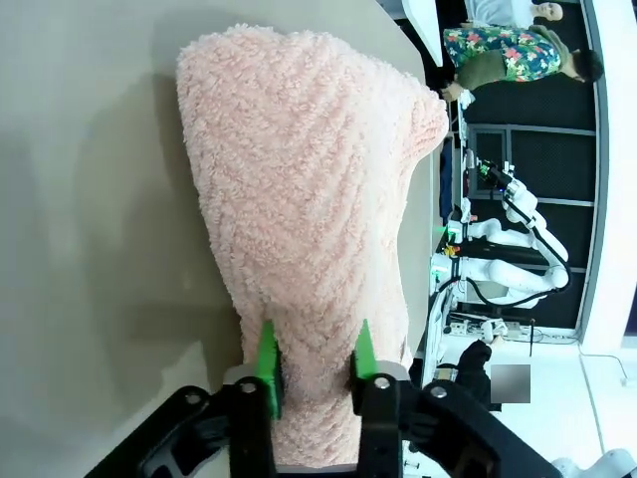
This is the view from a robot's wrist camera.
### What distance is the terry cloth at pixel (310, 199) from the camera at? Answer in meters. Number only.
0.116

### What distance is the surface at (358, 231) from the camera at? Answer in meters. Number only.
0.123

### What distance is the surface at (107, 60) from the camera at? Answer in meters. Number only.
0.096

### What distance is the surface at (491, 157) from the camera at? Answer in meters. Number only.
4.029

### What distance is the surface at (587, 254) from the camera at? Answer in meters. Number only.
3.725

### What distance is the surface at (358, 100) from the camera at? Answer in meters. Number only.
0.120

